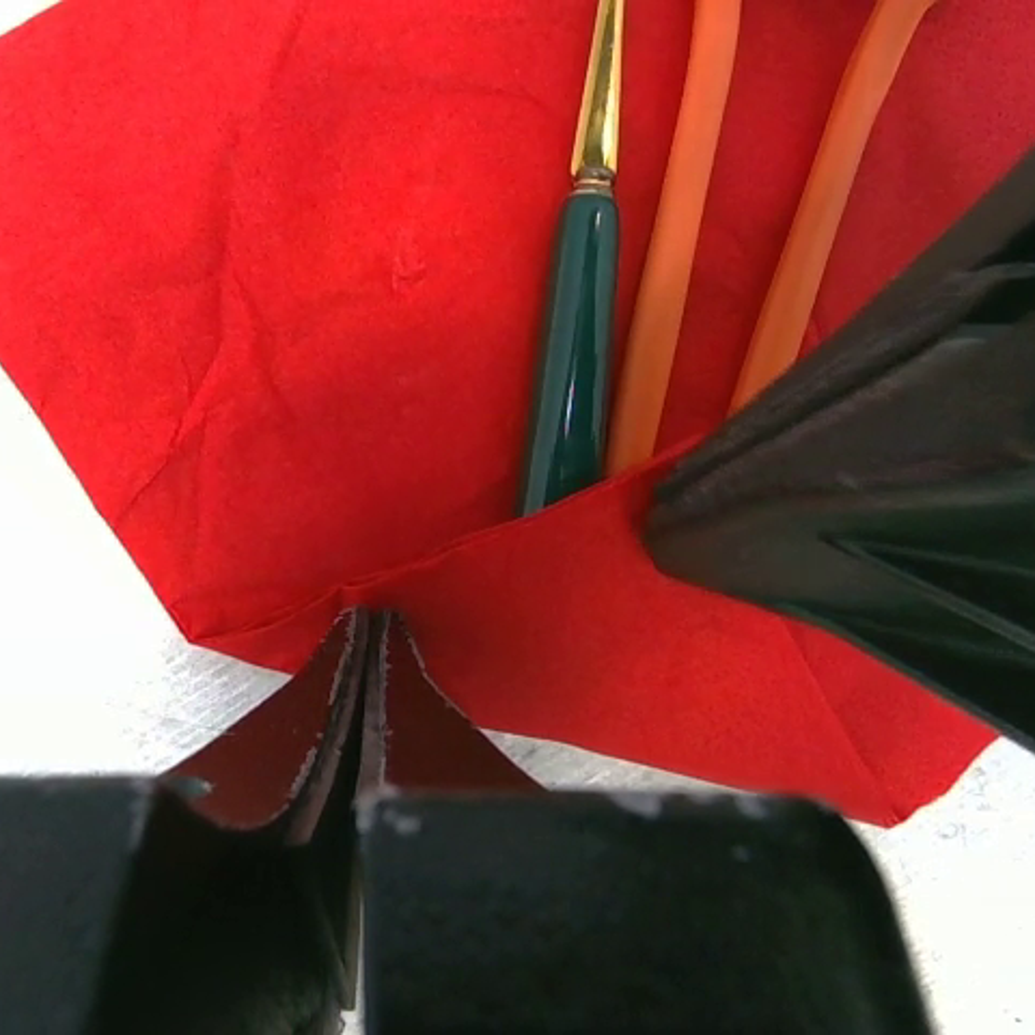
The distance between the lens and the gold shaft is 144 mm.
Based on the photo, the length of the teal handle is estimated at 52 mm.
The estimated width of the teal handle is 12 mm.
